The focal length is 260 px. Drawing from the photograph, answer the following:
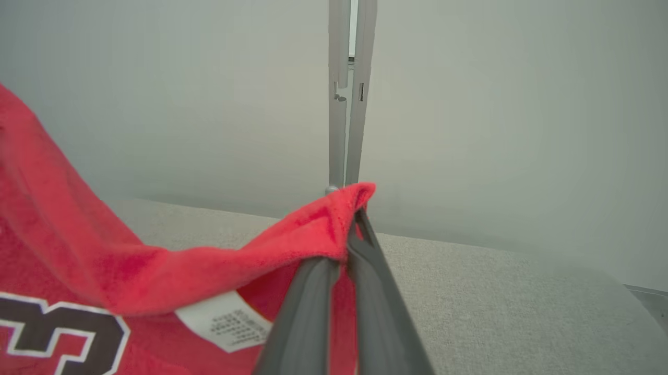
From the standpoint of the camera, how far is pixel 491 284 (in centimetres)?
33.3

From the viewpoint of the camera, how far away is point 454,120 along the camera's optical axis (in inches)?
20.36

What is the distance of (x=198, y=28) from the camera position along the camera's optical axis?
0.485 meters

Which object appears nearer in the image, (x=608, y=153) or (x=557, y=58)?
(x=557, y=58)

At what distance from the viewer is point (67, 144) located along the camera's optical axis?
72.2cm

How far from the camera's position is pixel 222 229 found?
1.245 ft

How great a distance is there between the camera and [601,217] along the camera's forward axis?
57.7 centimetres

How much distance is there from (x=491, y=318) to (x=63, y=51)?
3.117 feet

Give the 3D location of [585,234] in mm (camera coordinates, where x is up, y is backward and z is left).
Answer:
(-116, -604, -609)

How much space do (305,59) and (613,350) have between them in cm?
61.6

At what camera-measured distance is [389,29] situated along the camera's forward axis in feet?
1.445

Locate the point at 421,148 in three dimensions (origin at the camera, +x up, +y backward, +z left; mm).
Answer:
(85, -568, -193)

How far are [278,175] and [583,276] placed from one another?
2.053ft

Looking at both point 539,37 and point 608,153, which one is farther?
point 608,153

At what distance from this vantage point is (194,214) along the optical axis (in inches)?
15.97

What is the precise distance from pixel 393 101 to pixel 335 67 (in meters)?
0.132

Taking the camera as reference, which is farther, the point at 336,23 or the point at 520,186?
the point at 520,186

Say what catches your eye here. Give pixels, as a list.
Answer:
- care label [229,320]
